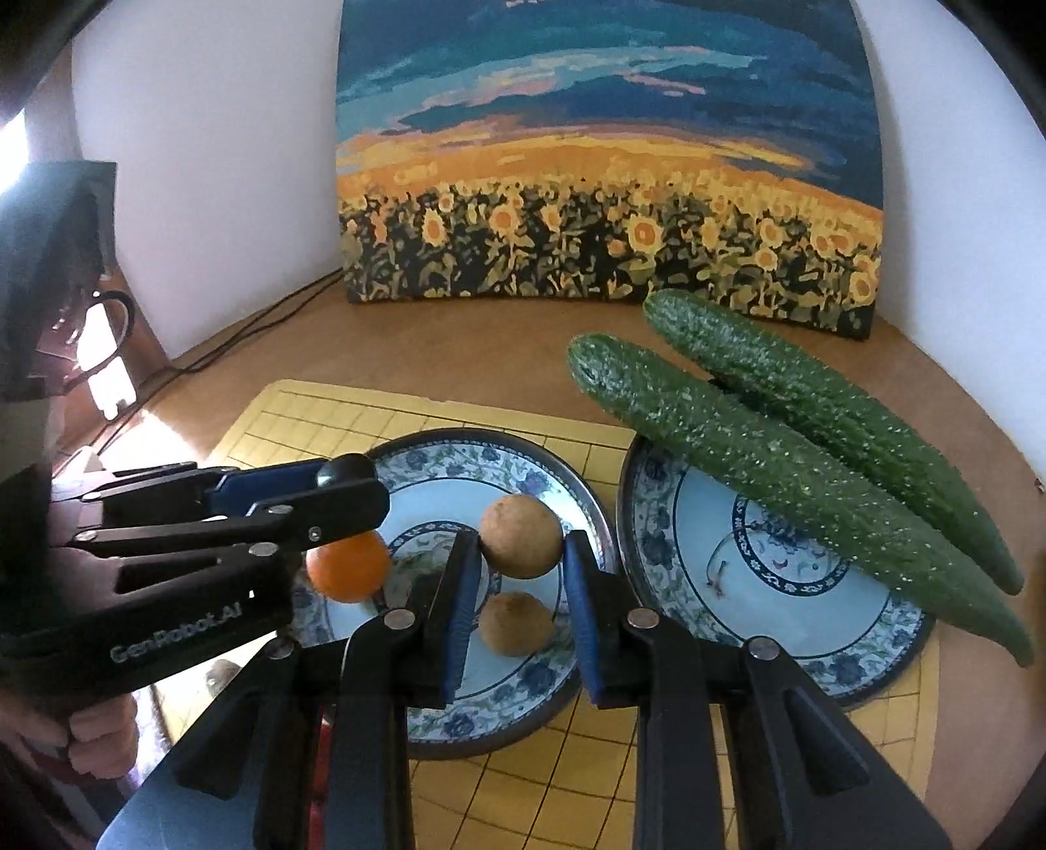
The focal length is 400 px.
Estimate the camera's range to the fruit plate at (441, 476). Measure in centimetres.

19.4 cm.

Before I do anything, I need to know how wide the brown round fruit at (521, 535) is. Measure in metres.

0.024 m.

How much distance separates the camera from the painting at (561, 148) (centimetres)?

24.9 cm.

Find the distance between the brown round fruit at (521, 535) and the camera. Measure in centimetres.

11.2 cm.

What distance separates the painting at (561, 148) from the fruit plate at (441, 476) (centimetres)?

25.6 cm.

